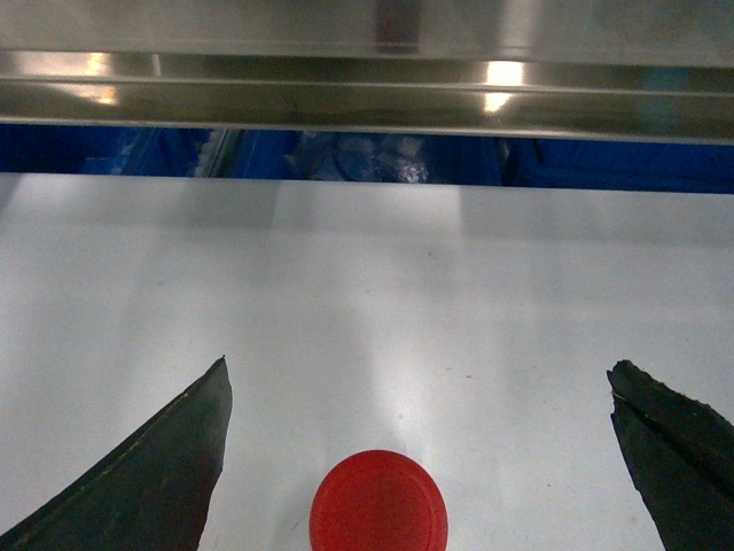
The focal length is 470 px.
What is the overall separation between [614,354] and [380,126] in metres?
0.16

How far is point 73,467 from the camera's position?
0.668 feet

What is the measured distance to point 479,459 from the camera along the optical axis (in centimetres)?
20.5

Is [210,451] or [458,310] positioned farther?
[458,310]

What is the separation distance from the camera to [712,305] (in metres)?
0.24

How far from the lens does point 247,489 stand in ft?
0.65

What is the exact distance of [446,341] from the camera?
0.756 ft

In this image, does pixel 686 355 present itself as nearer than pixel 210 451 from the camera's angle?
No

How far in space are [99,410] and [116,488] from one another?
0.573 feet

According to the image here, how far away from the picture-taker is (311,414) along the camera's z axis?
0.21m

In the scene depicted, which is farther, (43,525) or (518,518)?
(518,518)

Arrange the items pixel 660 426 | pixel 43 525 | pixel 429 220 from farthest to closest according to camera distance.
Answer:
pixel 429 220
pixel 660 426
pixel 43 525

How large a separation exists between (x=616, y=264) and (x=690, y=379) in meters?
0.07

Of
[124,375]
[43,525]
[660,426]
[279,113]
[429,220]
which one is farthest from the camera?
[429,220]

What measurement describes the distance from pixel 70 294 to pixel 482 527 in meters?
0.23

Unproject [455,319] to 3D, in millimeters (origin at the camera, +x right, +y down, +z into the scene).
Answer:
(40, 17, 236)

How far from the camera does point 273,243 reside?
0.844 ft

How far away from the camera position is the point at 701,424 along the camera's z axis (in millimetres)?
77

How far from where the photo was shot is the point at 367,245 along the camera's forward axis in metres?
0.26

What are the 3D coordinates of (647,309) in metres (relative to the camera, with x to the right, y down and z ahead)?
(0.141, 0.012, 0.240)

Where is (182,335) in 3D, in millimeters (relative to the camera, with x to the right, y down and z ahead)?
(-97, 25, 232)

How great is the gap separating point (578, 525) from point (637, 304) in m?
0.12

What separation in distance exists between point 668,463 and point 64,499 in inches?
3.81
